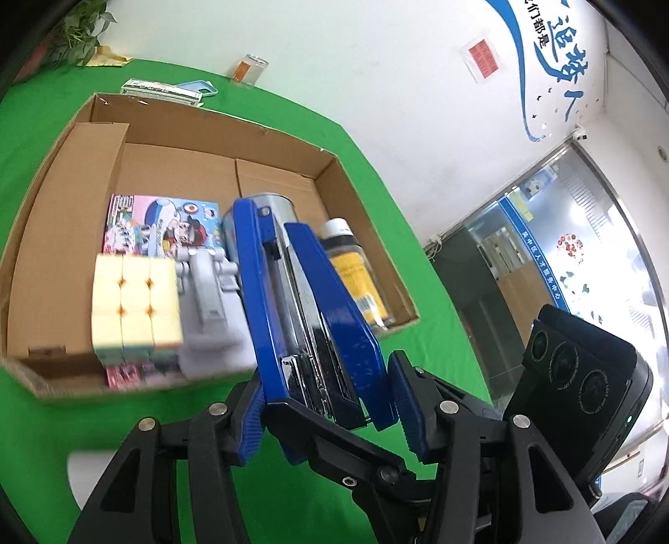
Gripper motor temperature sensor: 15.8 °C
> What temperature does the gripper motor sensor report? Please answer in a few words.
15.8 °C
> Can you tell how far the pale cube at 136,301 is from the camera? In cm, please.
11 cm
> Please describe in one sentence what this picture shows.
A black and blue robotic gripper is positioned in front of an open container of assorted small items on a green-covered table.
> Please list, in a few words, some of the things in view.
Gripper, cardboard box, puzzle cube, bottle, plant
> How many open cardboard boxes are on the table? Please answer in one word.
One
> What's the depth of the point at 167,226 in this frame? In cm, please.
20 cm
